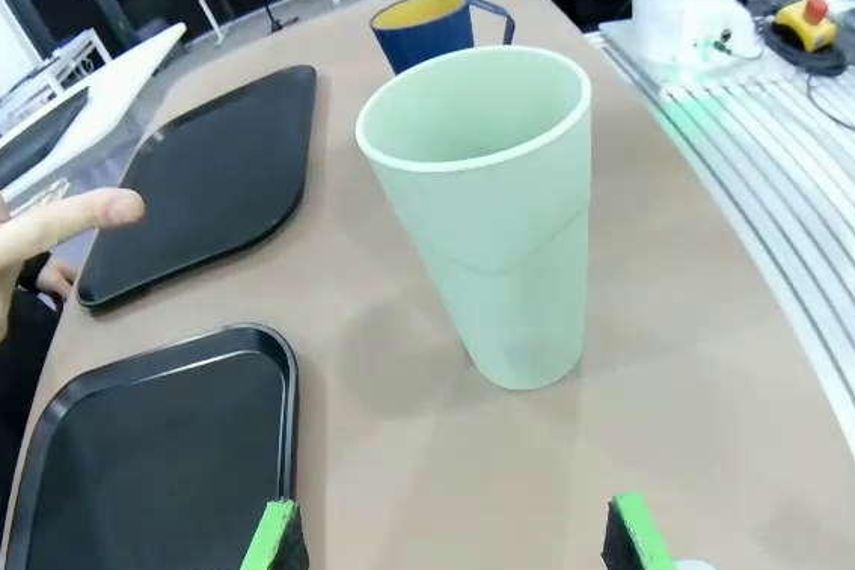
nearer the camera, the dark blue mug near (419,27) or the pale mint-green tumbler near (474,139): The pale mint-green tumbler
